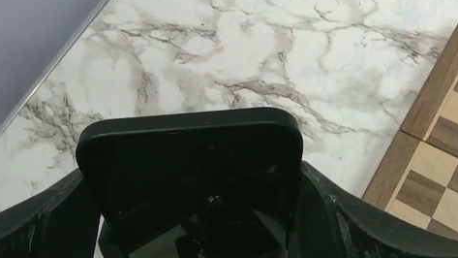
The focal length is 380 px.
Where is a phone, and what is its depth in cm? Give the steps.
Location: (194, 191)
Edge pixels: (105, 222), (295, 208)
Span in the image = sqrt((295 - 105)^2 + (222 - 208)^2) = 191 px
True span: about 7.0 cm
Distance from the camera = focal length * true span / span in the image = 380 * 7.0 / 191 = 13.9 cm
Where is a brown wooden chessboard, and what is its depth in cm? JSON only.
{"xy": [447, 177], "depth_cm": 32.1}
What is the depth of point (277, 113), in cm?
11.4
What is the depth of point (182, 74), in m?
0.445
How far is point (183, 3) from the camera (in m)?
0.487
